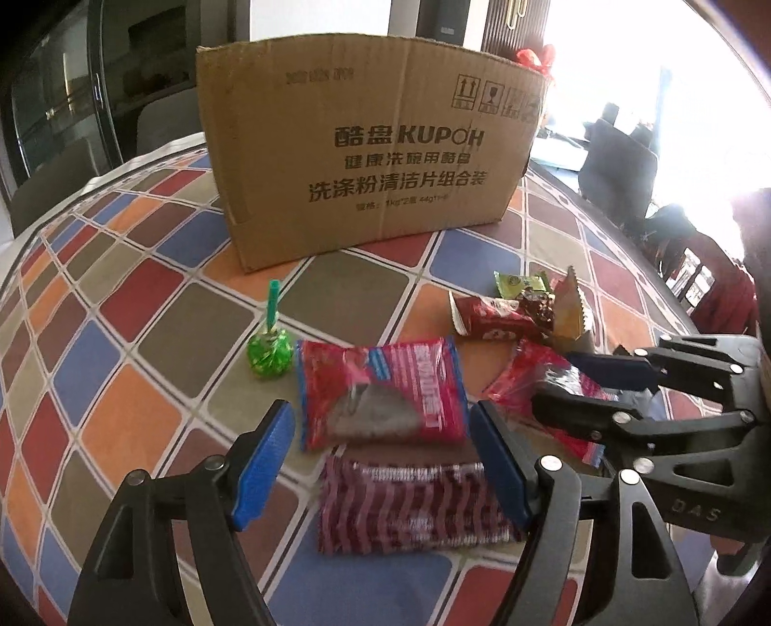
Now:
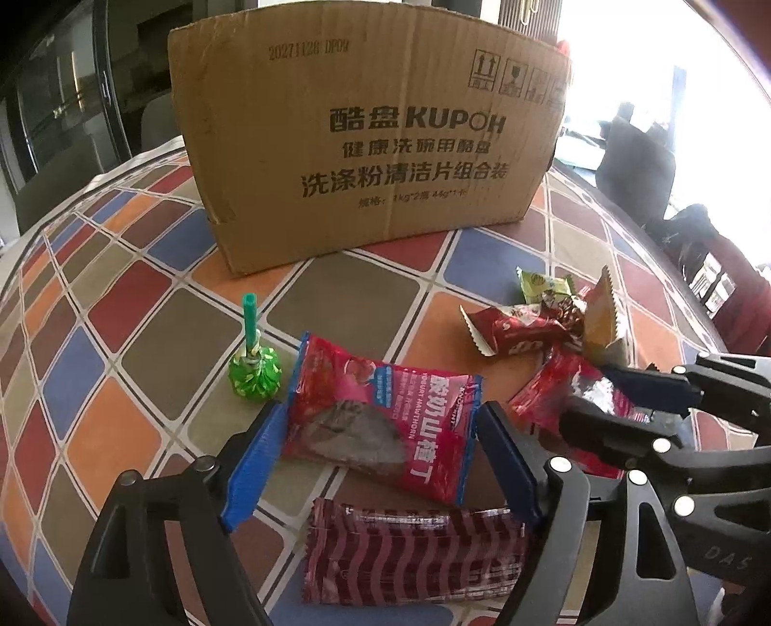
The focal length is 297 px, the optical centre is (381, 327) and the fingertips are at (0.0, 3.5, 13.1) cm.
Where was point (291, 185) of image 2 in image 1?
[301, 191]
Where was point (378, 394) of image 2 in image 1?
[377, 371]
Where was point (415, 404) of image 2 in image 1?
[409, 371]
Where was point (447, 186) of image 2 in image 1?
[432, 192]
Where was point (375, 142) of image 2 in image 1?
[372, 155]
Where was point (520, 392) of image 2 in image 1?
[494, 381]
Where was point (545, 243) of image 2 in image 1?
[521, 241]
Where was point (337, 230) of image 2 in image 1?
[337, 231]
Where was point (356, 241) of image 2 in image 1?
[353, 241]
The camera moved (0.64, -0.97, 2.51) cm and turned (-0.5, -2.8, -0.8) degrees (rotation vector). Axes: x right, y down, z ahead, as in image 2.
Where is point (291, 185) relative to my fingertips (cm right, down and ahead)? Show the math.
Match in image 1: (301, 191)
Lens distortion: large, but it has little effect on this depth
With the camera's turn undone = (301, 191) rotated by (0.5, 2.8, 0.8) degrees = (318, 188)
Disparity in x = 318 - 291 = 27 px
Pixels from centre = 318 - 381 = -63 px
Depth = (focal length × move right - pixels from centre × move ahead) / disparity = (297 × 0.64 - (-63) × 2.51) / 27 = (190.08 - (-158.13)) / 27 = 348.21 / 27 = 12.9 cm
Right of the camera ≈ -4.4 cm
Down from the camera ≈ -7.0 cm
From the fingertips = (right, down, depth) - fingertips = (-4.4, -7.0, 12.9) - (0.0, 3.5, 13.1) = (-4.4, -10.5, -0.2) cm
Would the fingertips close on that exact spot? no
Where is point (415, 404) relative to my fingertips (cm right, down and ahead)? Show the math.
Match in image 1: (409, 371)
Lens distortion: small
With the camera's turn undone = (409, 371) rotated by (0.5, 2.8, 0.8) degrees = (423, 369)
Disparity in y = 369 - 404 = -35 px
Pixels from centre = 369 - 327 = 42 px
Depth = (focal length × move down - pixels from centre × move ahead) / disparity = (297 × (-0.97) - 42 × 2.51) / (-35) = (-288.09 - 105.42) / (-35) = -393.51 / (-35) = 11.2 cm
Right of the camera = (x - centre x) × depth / focal length = (415 - 381) × 11.2 / 297 = 1.3 cm
Down from the camera = (y - centre y) × depth / focal length = (404 - 327) × 11.2 / 297 = 2.9 cm
From the fingertips = (right, down, depth) - fingertips = (1.3, 2.9, 11.2) - (0.0, 3.5, 13.1) = (1.3, -0.6, -1.9) cm
Would the fingertips close on that exact spot? yes
